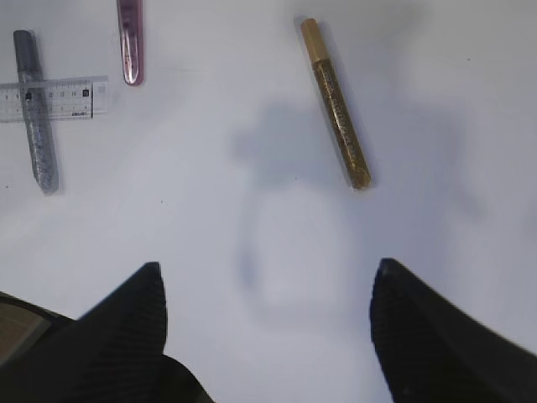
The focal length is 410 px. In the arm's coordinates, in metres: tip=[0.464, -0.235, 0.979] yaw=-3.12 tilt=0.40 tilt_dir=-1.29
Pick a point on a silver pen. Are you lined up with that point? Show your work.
Silver pen: at (34, 110)
Spot straight below the gripper: (288, 208)
Error right in the image ≈ -0.192 m
Error up in the image ≈ 0.075 m
Image right, in the arm's axes = (cos(yaw), sin(yaw)) = (cos(-3.12), sin(-3.12)) = (-1.000, -0.022)
Image up, in the arm's axes = (-sin(yaw), cos(yaw)) = (0.022, -1.000)
Move = error right × image right + error up × image up = -0.192 × (-1.000, -0.022) + 0.075 × (0.022, -1.000) = (0.194, -0.071) m
Target = tip + move = (0.464, -0.235) + (0.194, -0.071) = (0.658, -0.306) m
Distance to move = √(0.194² + (-0.071)²) = 0.207 m
Lined up (within 0.02 m)? 0.207 ≥ 0.02, so no
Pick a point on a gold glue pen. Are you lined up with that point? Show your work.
Gold glue pen: at (336, 103)
Spot straight below the gripper: (288, 208)
Error right in the image ≈ 0.036 m
Error up in the image ≈ 0.077 m
Image right, in the arm's axes = (cos(yaw), sin(yaw)) = (cos(-3.12), sin(-3.12)) = (-1.000, -0.022)
Image up, in the arm's axes = (-sin(yaw), cos(yaw)) = (0.022, -1.000)
Move = error right × image right + error up × image up = 0.036 × (-1.000, -0.022) + 0.077 × (0.022, -1.000) = (-0.034, -0.078) m
Target = tip + move = (0.464, -0.235) + (-0.034, -0.078) = (0.430, -0.313) m
Distance to move = √((-0.034)² + (-0.078)²) = 0.085 m
Lined up (within 0.02 m)? 0.085 ≥ 0.02, so no
